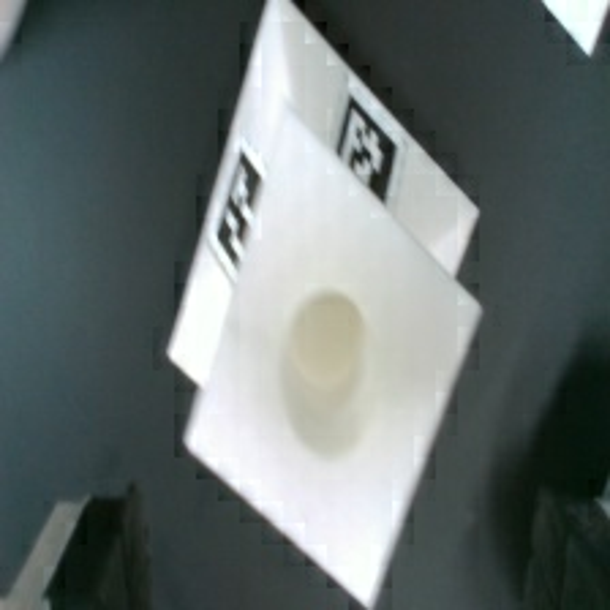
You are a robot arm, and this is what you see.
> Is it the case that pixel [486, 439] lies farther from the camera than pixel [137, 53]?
Yes
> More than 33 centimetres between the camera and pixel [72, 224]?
No
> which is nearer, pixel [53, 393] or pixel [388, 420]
Pixel [388, 420]
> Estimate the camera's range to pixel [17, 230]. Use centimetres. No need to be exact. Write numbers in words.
Seventeen centimetres
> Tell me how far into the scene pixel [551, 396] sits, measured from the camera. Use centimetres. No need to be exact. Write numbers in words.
Eighteen centimetres
